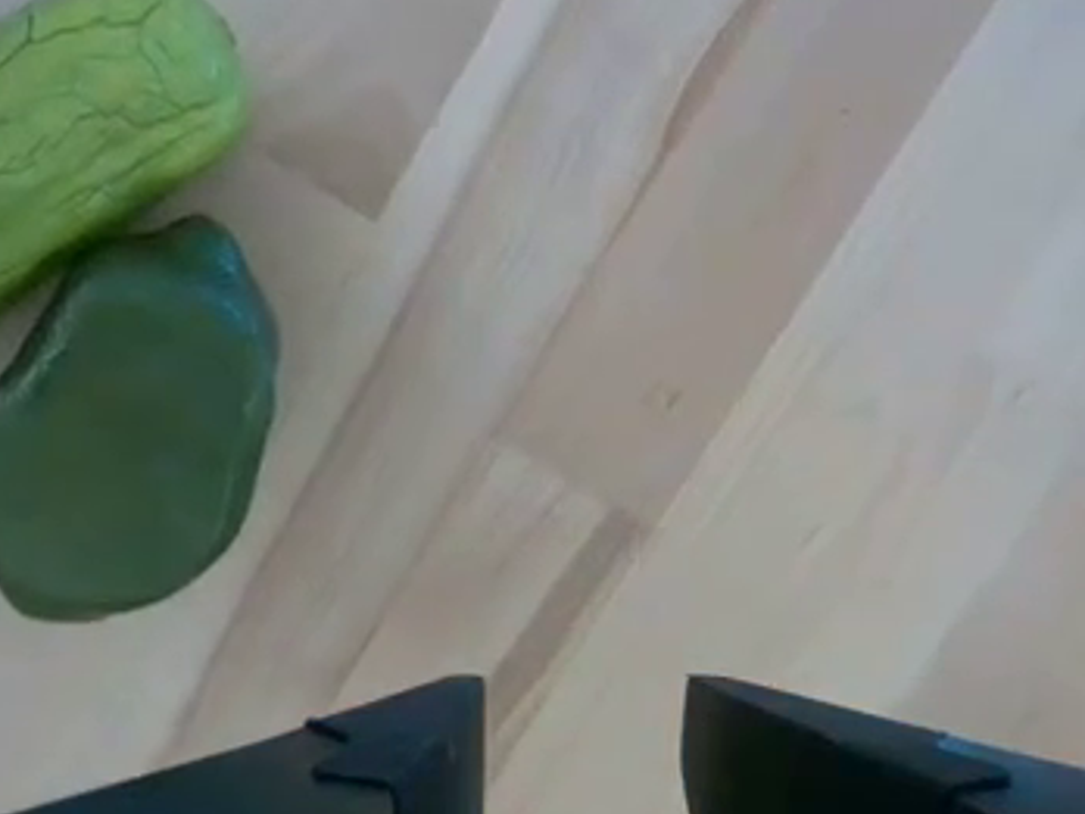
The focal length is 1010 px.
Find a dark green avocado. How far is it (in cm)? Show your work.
Location: (126, 413)
Endpoints: (15, 603), (247, 267)
Apparent size = √((247 − 15)² + (603 − 267)²) = 408 px
Actual size ≈ 7.3 cm
Depth = focal length × actual size ÷ apparent size = 1010 × 7.3 ÷ 408 = 18.1 cm
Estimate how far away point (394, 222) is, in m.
0.213
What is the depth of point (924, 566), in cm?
26.9
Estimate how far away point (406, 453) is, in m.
0.228
